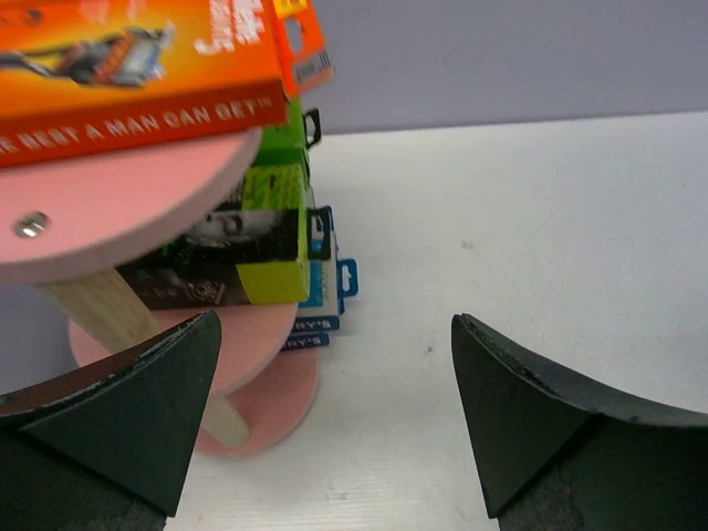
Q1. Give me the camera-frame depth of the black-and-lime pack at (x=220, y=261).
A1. about 29.5 cm

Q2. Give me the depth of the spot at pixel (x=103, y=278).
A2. about 19.6 cm

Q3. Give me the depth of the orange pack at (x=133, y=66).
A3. about 19.1 cm

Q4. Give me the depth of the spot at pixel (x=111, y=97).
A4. about 17.8 cm

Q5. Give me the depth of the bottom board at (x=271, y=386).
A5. about 47.4 cm

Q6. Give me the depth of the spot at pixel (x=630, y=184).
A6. about 66.9 cm

